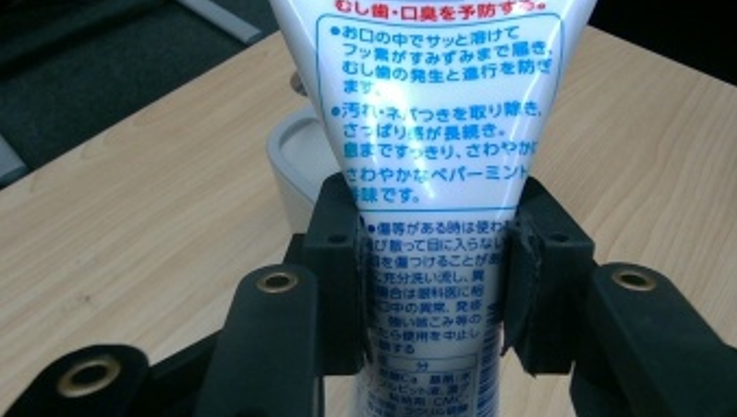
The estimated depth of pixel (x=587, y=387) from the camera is 3.0 inches.
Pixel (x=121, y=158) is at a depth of 14.9 inches.
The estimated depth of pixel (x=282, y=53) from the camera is 18.2 inches.
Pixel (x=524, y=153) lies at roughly 3.5 inches from the camera.
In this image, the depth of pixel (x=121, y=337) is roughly 11.4 inches.
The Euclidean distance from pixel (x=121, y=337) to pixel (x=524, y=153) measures 11.1 inches.
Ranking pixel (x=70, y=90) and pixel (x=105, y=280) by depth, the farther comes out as pixel (x=70, y=90).
